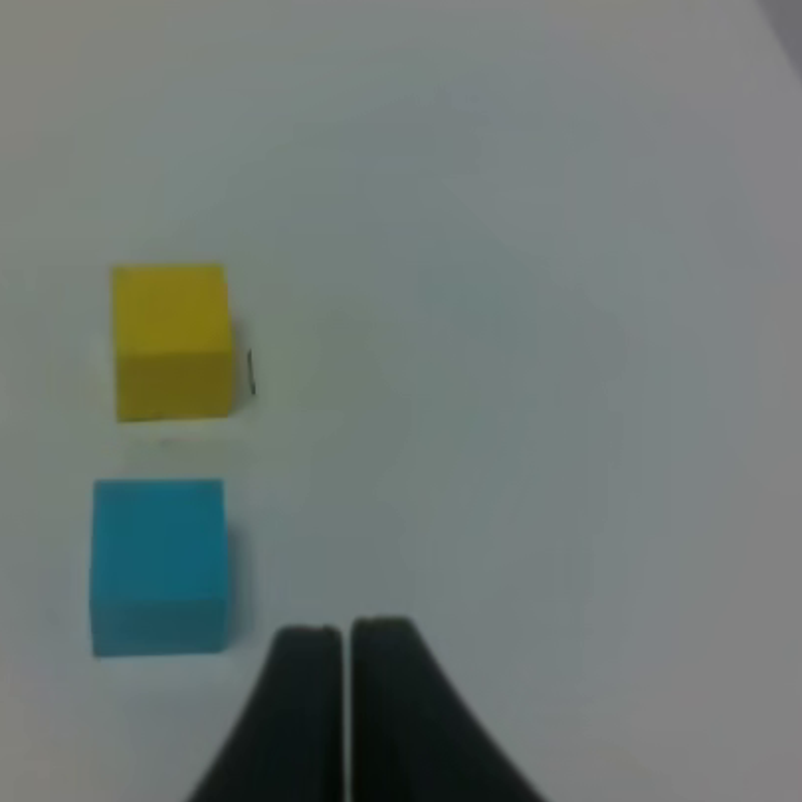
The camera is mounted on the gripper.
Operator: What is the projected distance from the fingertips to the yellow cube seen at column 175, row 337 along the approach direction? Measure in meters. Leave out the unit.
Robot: 0.265
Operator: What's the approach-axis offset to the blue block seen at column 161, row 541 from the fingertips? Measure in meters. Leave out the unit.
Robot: 0.201
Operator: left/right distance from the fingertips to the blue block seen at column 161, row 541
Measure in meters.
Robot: left by 0.040
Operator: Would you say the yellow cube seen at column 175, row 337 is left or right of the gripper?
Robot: left
